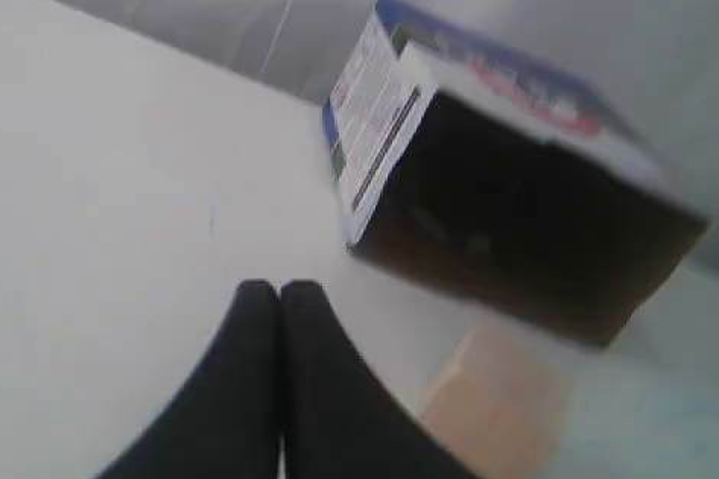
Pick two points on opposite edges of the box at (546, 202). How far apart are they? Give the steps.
Actual size ≈ 31.1 cm
Opposite edges: (326, 106), (680, 260)
Apparent size = √((680 − 326)² + (260 − 106)²) = 386 px
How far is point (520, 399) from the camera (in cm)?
38.1
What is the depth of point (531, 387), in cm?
39.5
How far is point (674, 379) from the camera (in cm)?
62.6
